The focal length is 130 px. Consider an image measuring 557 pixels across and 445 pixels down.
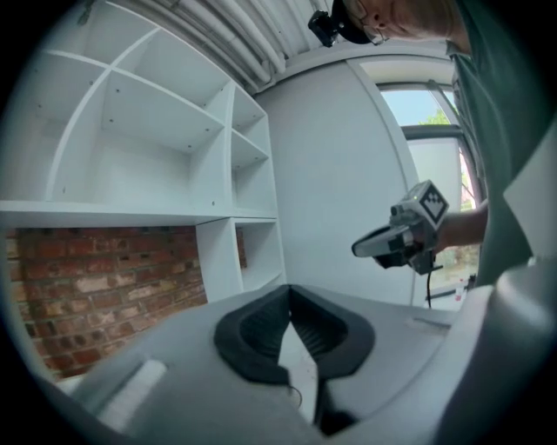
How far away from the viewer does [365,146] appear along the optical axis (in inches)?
29.60

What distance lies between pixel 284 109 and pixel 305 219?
1.057m

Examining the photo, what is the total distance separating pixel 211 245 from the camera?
429mm

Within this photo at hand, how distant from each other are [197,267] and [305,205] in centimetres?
76.5

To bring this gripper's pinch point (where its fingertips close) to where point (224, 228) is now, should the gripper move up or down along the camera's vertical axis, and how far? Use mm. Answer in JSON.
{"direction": "up", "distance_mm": 32}

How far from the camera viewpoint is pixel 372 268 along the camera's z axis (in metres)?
0.734

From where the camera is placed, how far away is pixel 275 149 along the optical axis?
1.039 m

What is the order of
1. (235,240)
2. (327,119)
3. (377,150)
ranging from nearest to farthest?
1. (235,240)
2. (377,150)
3. (327,119)

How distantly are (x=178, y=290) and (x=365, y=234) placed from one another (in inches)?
41.47

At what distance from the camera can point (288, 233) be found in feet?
3.225

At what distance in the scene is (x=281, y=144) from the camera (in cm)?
101.7

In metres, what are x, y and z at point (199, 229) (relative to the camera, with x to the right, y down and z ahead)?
(-0.330, 0.033, 0.467)

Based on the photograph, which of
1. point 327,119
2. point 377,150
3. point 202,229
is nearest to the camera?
point 202,229

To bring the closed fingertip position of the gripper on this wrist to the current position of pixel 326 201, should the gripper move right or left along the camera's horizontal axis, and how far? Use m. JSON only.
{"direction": "right", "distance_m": 0.286}

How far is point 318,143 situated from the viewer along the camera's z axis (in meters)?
0.890

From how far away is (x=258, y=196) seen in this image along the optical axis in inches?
26.48

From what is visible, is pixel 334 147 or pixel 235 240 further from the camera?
pixel 334 147

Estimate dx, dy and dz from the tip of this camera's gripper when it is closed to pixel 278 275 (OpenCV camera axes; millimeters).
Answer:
(-35, 202, 488)

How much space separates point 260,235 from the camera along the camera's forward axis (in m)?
0.668

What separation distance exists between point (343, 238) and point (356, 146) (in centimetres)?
65.1

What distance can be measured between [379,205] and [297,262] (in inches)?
27.27

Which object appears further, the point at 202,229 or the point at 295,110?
the point at 295,110

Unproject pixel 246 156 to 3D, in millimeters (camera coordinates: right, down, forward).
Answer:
(-185, -330, 609)

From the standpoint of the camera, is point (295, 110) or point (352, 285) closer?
point (352, 285)

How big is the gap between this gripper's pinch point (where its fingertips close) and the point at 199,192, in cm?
49.7

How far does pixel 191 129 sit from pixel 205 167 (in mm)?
151

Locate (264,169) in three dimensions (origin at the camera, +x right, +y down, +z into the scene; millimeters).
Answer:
(-103, -272, 661)
